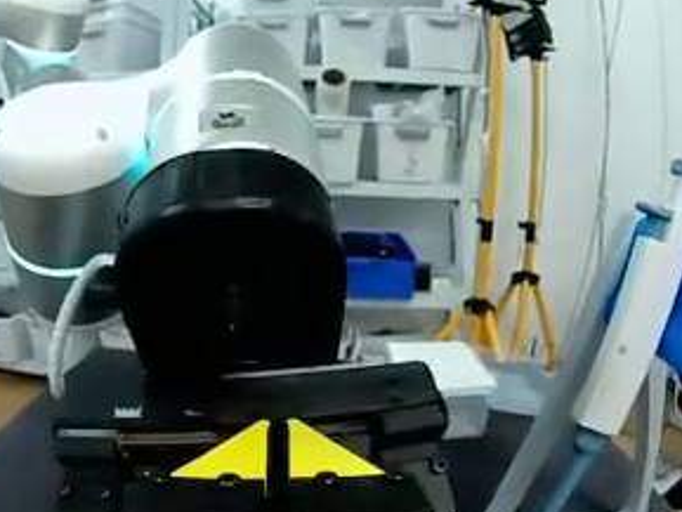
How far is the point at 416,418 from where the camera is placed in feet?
0.50

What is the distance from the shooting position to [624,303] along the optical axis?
0.22 meters

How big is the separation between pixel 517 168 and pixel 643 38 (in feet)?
3.73

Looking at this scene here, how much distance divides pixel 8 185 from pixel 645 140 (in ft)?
9.29

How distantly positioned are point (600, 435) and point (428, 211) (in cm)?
216.5

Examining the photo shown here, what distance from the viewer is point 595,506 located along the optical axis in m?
0.38

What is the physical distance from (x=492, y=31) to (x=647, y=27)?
1412 mm

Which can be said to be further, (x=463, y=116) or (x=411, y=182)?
(x=463, y=116)

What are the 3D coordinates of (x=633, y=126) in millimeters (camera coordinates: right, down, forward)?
(1590, -676, 2280)

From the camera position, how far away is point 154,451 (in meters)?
0.15

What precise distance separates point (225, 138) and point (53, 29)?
0.47m

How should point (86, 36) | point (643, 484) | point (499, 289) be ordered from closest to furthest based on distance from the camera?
point (643, 484) → point (86, 36) → point (499, 289)

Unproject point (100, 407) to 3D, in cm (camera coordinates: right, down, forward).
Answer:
(-28.1, 18.2, 52.3)

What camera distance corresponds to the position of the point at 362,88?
2056 millimetres

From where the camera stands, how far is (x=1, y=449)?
1.314 feet

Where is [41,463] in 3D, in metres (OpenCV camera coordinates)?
(-0.291, 0.210, 0.398)

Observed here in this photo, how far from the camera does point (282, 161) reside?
0.450 ft

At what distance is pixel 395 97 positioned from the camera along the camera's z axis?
2065mm

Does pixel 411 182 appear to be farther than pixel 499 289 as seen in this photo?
No

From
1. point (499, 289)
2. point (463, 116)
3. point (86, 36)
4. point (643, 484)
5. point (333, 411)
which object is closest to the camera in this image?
point (333, 411)

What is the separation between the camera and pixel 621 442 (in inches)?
68.74

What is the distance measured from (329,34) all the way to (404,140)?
0.49m

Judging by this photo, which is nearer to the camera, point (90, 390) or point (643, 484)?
point (643, 484)
